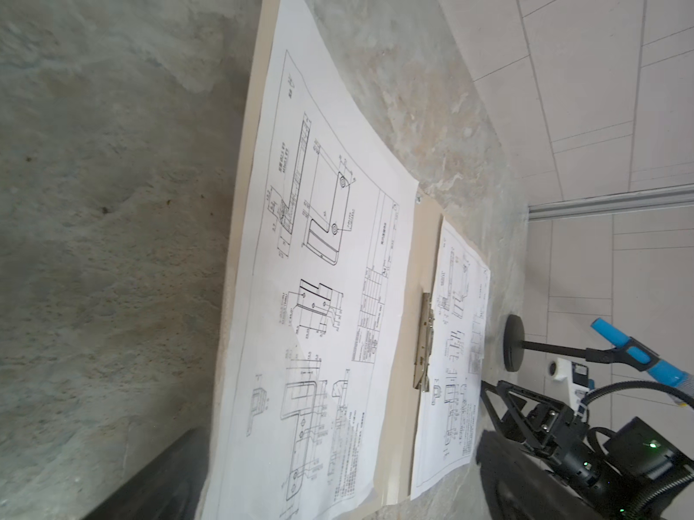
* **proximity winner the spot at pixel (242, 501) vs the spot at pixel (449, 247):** the spot at pixel (242, 501)
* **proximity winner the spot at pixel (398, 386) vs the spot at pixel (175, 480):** the spot at pixel (175, 480)
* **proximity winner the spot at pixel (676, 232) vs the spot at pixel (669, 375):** the spot at pixel (669, 375)
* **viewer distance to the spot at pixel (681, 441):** 53.6 cm
